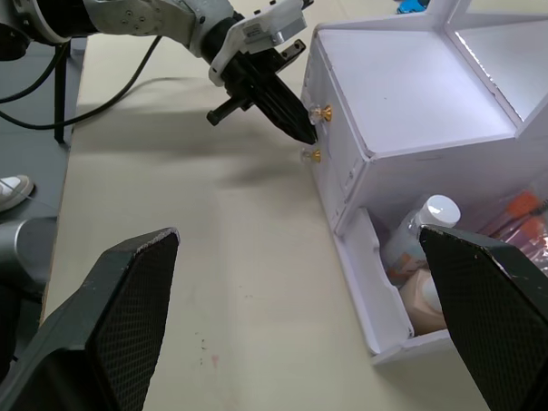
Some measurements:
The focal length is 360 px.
Query: Which of the spot at pixel (63, 228) and the spot at pixel (180, 102) is at the greater distance from the camera? Answer in a sentence.
Result: The spot at pixel (180, 102) is further.
Query: So how far away from us is the spot at pixel (474, 33) in this picture? Tell me briefly.
Result: About 34.7 cm.
Query: How far away from the viewer does the spot at pixel (198, 289) sit? Answer in a sentence.
Result: The spot at pixel (198, 289) sits about 30.2 cm away.
Query: So how far away from us is the spot at pixel (490, 295) in this picture? Tell me briefly.
Result: Depth: 7.3 cm.
Query: In this picture, how far from the camera is the spot at pixel (411, 103)? Tell me briefly.
Result: Close to 27.8 cm.
Query: Where along the depth axis is the spot at pixel (196, 141), counting from the camera? Tell me briefly.
Result: 39.0 cm.
Query: Checking: how far is the spot at pixel (63, 228) from the spot at pixel (411, 103)? Tell me briefly.
Result: Looks like 31.9 cm.
Query: How long would a straight line from the spot at pixel (180, 102) to the spot at pixel (196, 141) be? Tell me briefly.
Result: Just about 6.6 cm.
